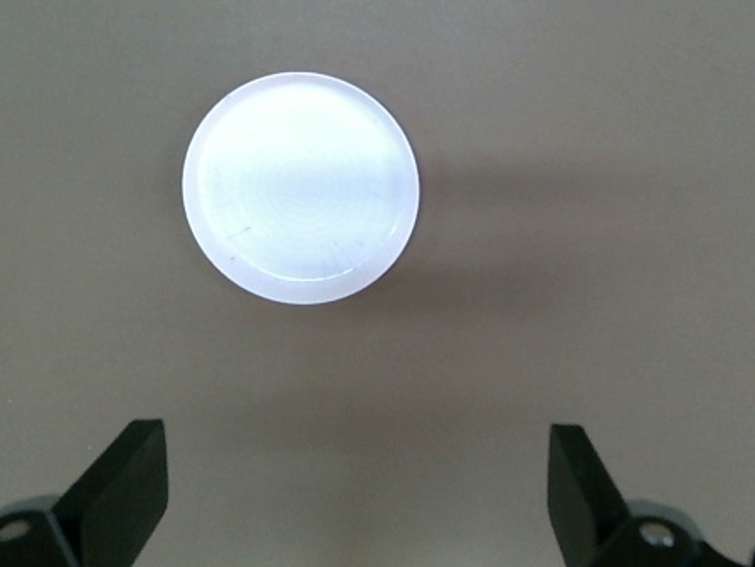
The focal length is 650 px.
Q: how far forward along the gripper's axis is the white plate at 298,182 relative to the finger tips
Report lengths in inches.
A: That'd be 14.3 in.
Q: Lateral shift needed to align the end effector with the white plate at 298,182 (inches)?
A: About 2.8 in left, I think.
